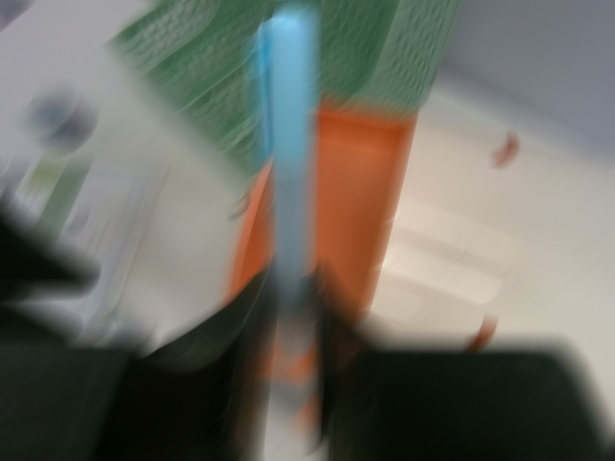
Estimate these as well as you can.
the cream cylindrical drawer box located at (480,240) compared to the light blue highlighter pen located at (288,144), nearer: The light blue highlighter pen.
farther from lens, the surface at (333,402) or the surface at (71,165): The surface at (71,165).
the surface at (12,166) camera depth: 520 millimetres.
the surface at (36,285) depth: 298 millimetres.
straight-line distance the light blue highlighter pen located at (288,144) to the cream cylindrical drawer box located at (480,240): 120 millimetres.
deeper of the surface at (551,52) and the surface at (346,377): The surface at (551,52).
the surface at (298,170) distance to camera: 116 millimetres.
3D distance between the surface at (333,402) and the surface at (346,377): 18 millimetres.
